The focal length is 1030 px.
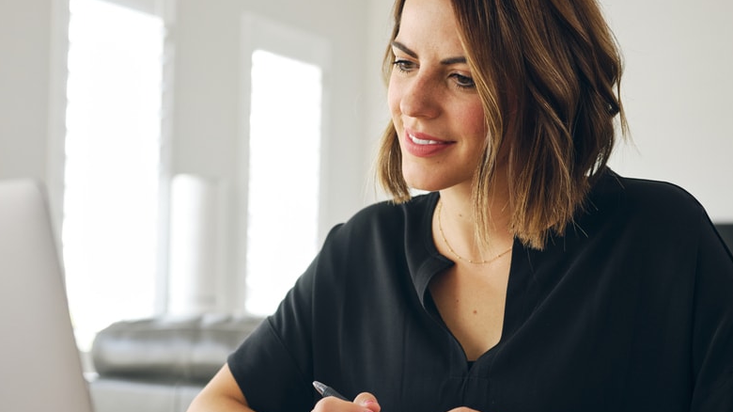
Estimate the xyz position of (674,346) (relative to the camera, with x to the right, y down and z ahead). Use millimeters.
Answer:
(322, 147, 1082)

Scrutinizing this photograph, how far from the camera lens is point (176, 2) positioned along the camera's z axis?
16.9ft

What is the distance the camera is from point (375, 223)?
53.4 inches

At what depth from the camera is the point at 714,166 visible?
573 centimetres

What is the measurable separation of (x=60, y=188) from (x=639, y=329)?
3739mm

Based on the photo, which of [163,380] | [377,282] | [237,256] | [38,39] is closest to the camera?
[377,282]

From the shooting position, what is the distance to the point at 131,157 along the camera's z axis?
485 centimetres

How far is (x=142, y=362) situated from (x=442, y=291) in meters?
1.23

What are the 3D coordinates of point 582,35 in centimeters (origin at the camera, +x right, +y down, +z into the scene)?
(25, -19, 118)

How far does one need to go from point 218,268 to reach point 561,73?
432cm

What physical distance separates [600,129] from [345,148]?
531 cm

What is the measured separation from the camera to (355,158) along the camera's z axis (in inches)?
260

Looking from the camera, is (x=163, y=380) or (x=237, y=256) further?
(x=237, y=256)

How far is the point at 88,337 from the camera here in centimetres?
454

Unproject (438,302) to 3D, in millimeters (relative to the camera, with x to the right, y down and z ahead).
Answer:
(86, 115, 1229)

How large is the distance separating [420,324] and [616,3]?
5193mm

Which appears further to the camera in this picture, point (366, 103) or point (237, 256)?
point (366, 103)

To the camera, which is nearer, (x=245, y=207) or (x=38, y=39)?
(x=38, y=39)

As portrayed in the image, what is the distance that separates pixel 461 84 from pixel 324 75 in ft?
17.0

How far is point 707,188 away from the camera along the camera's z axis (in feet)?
18.8

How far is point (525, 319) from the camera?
3.73 ft

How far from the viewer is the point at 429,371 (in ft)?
3.80

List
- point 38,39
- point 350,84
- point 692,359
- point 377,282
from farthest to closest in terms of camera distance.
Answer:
1. point 350,84
2. point 38,39
3. point 377,282
4. point 692,359
